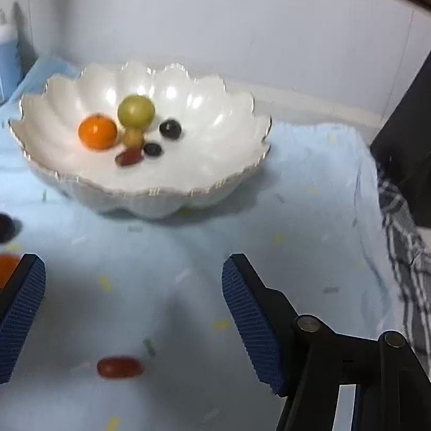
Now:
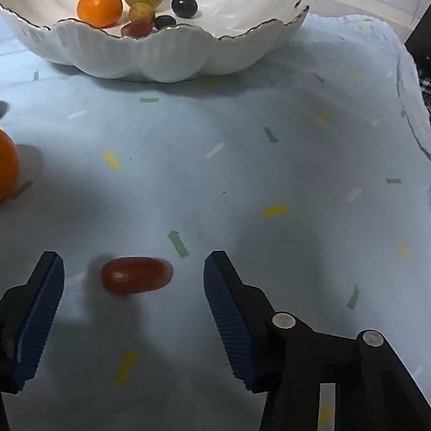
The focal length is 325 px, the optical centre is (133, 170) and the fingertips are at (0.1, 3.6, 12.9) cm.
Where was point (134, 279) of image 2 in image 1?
[117, 370]
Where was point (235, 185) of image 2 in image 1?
[196, 303]
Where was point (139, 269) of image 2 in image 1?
[122, 363]
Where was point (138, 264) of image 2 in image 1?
[121, 360]
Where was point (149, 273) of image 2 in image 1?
[128, 366]
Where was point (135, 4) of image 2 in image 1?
[128, 129]
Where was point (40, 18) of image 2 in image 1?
[46, 139]
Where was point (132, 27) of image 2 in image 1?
[124, 156]
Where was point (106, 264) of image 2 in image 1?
[99, 361]
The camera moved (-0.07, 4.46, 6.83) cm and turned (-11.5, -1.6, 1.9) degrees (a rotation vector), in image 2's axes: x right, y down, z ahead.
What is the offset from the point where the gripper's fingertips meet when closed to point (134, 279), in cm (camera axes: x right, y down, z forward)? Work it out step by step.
Same point in image 1: (117, 370)
Lens distortion: too large to triangulate
Depth ≈ 13.6 cm
Right of the camera ≈ 0.0 cm
Down from the camera ≈ 4.8 cm
From the fingertips = (right, down, depth) − fingertips = (0.0, 4.8, 13.6) − (0.1, 3.6, 12.9) = (-0.1, 1.2, 0.7) cm
Between the fingers? maybe
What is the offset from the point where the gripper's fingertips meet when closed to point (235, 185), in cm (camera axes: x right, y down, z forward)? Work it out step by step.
Same point in image 1: (196, 303)
Lens distortion: too large to triangulate
Depth ≈ 17.8 cm
Right of the camera ≈ 5.8 cm
Down from the camera ≈ 0.8 cm
From the fingertips = (right, down, depth) − fingertips = (5.8, 0.8, 17.8) − (0.1, 3.6, 12.9) = (5.7, -2.8, 4.9) cm
Between the fingers? no
